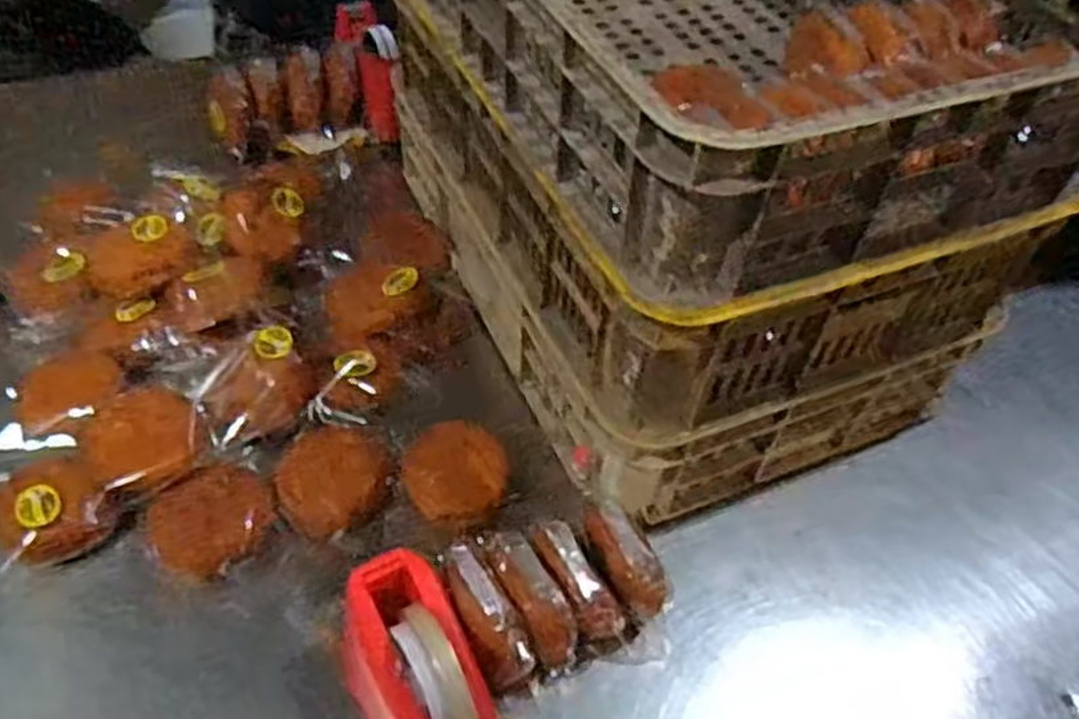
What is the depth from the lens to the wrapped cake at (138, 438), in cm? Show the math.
Edge pixels: (77, 438), (201, 438)
Actual size across the line of sight ≈ 10.5 cm
Size in pixels = 201 - 77 = 124 px
Focal length ≈ 840 px
Distance from the camera = focal length × actual size / size in pixels = 840 × 10.5 / 124 = 71.1 cm
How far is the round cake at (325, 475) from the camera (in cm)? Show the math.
Edge pixels: (273, 478), (390, 478)
Actual size across the line of sight ≈ 10.3 cm
Size in pixels = 390 - 273 = 117 px
Distance from the camera = focal length × actual size / size in pixels = 840 × 10.3 / 117 = 73.9 cm
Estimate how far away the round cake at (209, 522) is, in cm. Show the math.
Edge pixels: (152, 554), (271, 488)
Actual size across the line of sight ≈ 11.1 cm
Size in pixels = √((271 - 152)² + (554 - 488)²) = 136 px
Distance from the camera = focal length × actual size / size in pixels = 840 × 11.1 / 136 = 68.6 cm
